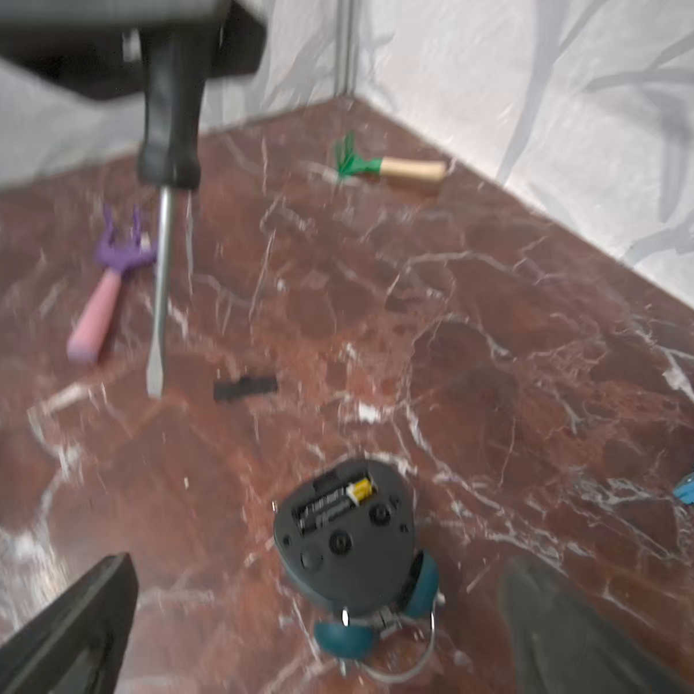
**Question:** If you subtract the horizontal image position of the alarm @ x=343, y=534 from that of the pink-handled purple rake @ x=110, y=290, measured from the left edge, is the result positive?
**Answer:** No.

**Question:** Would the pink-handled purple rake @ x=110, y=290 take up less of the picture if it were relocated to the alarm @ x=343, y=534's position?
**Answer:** No.

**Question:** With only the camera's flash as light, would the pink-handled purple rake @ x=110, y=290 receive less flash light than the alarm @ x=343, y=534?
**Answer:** Yes.

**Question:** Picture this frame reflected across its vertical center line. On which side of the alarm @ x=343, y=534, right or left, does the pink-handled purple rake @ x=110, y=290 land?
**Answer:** Right.

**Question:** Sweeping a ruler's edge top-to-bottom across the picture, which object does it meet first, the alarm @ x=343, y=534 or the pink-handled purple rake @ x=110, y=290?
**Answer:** The pink-handled purple rake.

